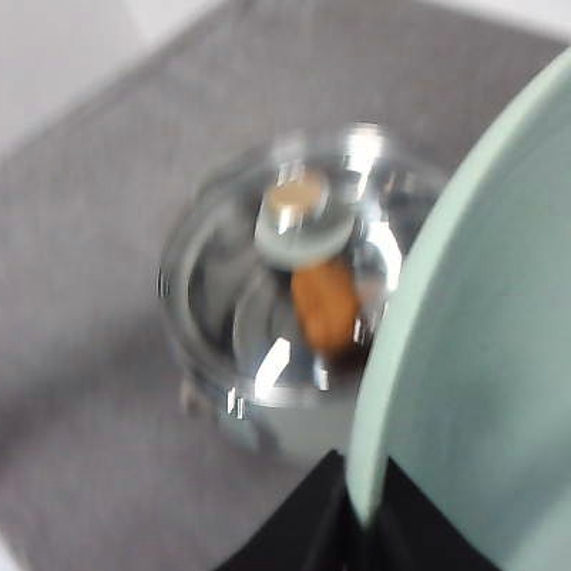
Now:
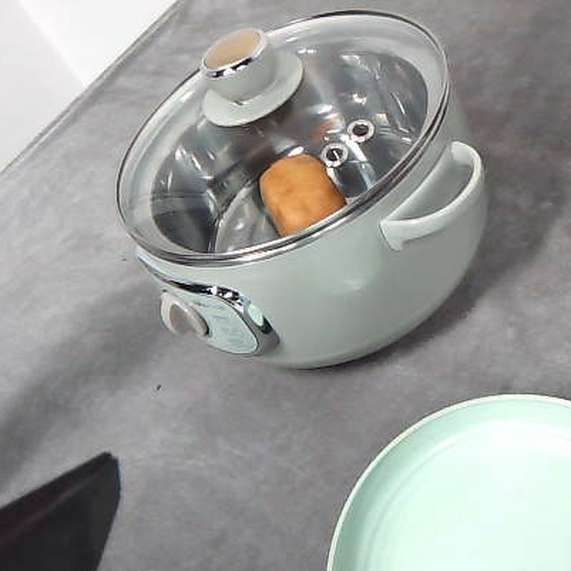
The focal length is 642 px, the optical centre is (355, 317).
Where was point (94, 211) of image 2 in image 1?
[125, 212]
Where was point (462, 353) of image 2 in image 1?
hidden
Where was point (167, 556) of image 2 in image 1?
out of view
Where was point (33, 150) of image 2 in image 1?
[74, 117]
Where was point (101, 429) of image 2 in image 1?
[99, 449]
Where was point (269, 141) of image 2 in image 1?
hidden
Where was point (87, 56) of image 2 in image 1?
out of view
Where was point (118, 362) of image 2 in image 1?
[124, 385]
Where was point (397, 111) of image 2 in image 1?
hidden
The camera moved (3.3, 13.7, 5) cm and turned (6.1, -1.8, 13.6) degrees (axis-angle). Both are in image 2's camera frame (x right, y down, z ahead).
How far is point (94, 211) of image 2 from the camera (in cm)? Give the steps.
Same point in image 1: (125, 212)
Lens distortion: small
With the camera's turn undone = (125, 212) rotated by (-6.1, 1.8, -13.6) degrees = (139, 335)
Disparity in y = 335 - 211 = 124 px
Pixels from centre = 335 - 317 = 18 px
Depth = (focal length · move down - pixels from centre · move ahead) / disparity = (642 · 13.7 - 18 · 5) / 124 = (8795.4 - 90) / 124 = 8705.4 / 124 = 70.2 cm
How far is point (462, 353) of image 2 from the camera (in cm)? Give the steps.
Same point in image 1: hidden, so can't triangulate
Depth ≈ 44.0 cm
